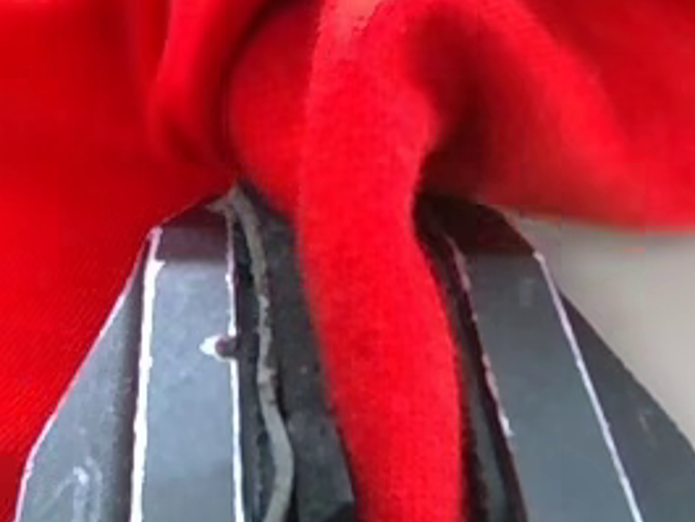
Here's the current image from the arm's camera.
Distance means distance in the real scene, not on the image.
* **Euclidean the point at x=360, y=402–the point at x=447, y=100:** 1 inch
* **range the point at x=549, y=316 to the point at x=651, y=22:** 1 inch
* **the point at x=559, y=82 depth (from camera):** 3 inches
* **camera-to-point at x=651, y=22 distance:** 3 inches
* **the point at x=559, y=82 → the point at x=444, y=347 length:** 1 inch
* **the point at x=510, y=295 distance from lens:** 3 inches
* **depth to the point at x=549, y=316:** 3 inches
